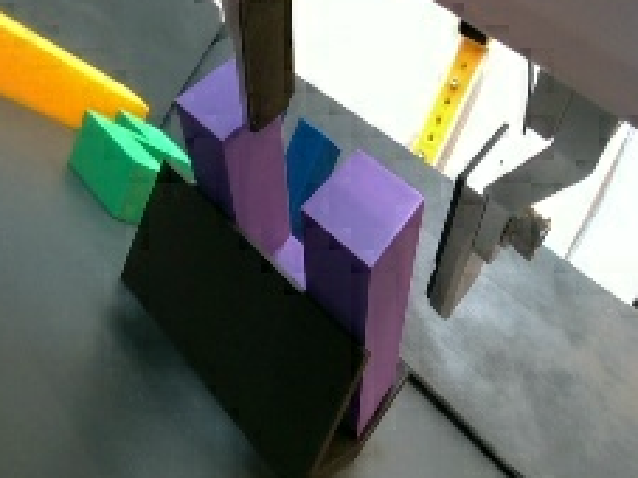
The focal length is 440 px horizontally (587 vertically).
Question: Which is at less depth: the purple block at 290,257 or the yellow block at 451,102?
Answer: the purple block

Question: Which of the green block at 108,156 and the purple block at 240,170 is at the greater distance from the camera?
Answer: the green block

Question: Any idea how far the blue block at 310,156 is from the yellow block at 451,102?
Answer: 28.2cm

